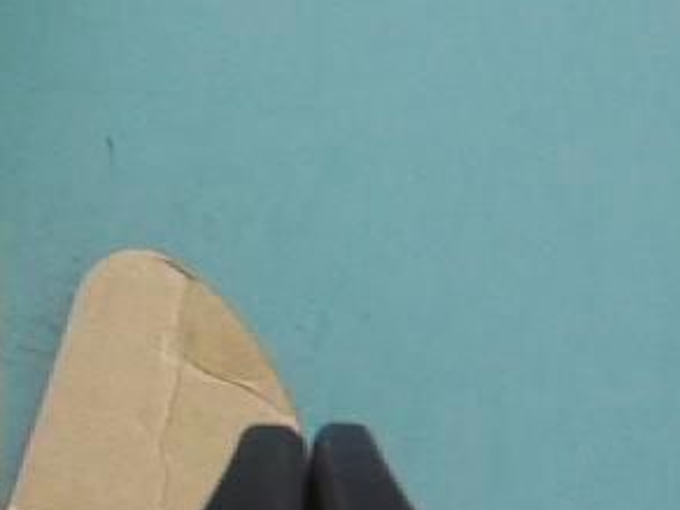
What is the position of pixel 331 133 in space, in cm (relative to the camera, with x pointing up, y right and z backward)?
(4.3, -0.3, -40.8)

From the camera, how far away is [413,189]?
0.410 meters

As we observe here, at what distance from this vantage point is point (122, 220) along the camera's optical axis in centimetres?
38.8

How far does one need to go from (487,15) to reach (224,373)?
0.166 metres

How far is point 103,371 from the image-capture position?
0.377 metres

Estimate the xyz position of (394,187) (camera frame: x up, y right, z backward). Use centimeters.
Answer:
(2.4, 1.9, -40.9)

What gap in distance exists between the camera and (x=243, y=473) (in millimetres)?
105

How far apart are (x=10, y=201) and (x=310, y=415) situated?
0.124 m

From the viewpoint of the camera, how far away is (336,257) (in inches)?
15.72

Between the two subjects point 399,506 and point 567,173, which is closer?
point 399,506

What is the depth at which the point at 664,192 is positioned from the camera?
42.7cm

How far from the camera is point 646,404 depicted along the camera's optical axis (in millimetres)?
409

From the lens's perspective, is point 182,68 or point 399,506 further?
point 182,68

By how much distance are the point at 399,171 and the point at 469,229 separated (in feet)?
0.106

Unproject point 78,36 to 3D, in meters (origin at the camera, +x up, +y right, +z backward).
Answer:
(0.077, -0.092, -0.397)

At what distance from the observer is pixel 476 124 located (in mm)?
419

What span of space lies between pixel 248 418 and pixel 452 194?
0.108 metres

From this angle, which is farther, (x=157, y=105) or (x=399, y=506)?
(x=157, y=105)

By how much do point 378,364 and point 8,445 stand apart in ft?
0.408

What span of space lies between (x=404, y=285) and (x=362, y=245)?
2.0 cm

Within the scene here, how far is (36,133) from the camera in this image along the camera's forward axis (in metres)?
0.388
